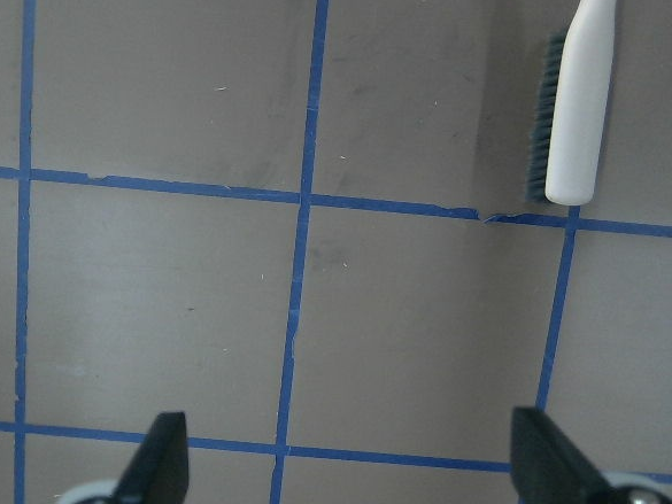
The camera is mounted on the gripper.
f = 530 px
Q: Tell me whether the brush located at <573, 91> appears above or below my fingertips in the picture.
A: above
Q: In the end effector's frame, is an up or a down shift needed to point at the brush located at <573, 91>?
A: up
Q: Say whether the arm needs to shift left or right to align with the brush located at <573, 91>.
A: right
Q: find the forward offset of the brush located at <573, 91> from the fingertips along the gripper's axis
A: approx. 25.9 centimetres
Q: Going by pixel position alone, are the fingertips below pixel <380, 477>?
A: no
